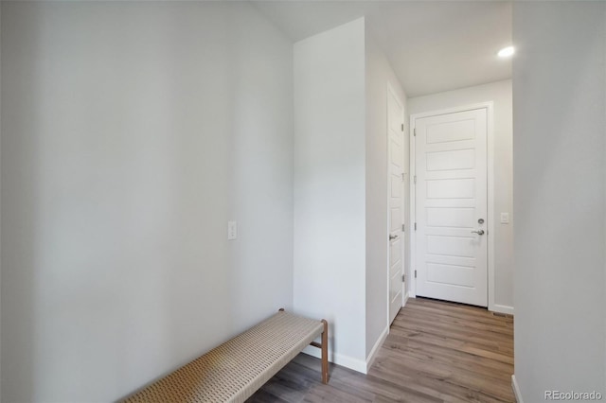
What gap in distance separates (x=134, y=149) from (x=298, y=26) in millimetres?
1655

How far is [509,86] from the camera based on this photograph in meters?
2.85

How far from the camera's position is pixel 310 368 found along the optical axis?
75.4 inches

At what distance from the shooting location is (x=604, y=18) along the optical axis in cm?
70

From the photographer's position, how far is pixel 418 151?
11.1 ft

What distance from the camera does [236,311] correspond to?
5.45 feet

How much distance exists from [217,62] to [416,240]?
10.4ft

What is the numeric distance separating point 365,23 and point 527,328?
7.48ft

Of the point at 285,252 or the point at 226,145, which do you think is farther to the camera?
the point at 285,252

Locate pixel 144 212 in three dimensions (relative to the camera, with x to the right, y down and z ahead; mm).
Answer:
(-769, 53, 1178)

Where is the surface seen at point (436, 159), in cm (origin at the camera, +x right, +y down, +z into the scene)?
(179, -57, 326)

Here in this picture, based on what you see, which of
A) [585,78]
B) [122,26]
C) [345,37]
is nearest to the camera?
[585,78]

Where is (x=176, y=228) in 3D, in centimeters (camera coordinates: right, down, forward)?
(-68, 15, 131)

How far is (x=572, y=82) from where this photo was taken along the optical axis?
0.88 metres

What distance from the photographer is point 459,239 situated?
10.3 feet

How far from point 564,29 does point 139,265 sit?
80.2 inches

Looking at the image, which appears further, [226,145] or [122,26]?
[226,145]

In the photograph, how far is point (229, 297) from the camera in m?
1.61

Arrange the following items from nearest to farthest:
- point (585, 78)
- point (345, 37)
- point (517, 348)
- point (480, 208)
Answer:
point (585, 78), point (517, 348), point (345, 37), point (480, 208)

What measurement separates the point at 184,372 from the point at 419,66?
3.28 meters

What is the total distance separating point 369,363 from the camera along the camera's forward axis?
1.92 m

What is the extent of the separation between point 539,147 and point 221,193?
172 centimetres
